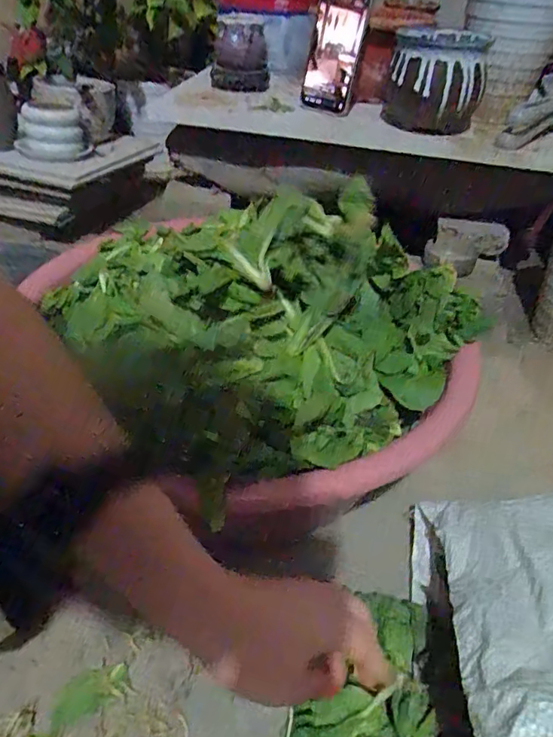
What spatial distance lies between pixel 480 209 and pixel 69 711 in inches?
32.74

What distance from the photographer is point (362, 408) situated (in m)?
0.423

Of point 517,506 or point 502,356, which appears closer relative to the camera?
point 517,506

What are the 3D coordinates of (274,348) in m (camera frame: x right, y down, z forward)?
(-0.001, -0.016, 0.409)

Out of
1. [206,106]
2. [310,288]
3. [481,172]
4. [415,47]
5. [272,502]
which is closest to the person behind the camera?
[272,502]

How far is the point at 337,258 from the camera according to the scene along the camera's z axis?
0.435 m

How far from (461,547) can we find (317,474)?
0.532 ft

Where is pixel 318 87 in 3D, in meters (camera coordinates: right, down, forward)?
(0.061, -0.412, 0.759)

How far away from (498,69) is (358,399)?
61.4 centimetres

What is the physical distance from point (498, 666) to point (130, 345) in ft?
1.000

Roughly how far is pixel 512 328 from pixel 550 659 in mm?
562

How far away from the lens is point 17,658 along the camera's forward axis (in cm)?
41.7

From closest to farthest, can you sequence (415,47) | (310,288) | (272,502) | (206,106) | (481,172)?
(272,502) → (310,288) → (415,47) → (481,172) → (206,106)

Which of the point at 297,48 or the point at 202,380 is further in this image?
the point at 297,48

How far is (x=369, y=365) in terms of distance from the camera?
0.434 m

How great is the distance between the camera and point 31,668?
0.415 meters

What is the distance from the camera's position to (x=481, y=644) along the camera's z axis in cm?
32.8

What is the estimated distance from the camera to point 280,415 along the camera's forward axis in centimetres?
37.7

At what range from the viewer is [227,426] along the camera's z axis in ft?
1.193

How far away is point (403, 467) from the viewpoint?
0.380m

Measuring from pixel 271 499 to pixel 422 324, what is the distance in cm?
20.8

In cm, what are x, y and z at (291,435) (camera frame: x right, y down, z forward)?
(1.1, 4.9, 37.3)

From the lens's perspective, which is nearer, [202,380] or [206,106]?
[202,380]
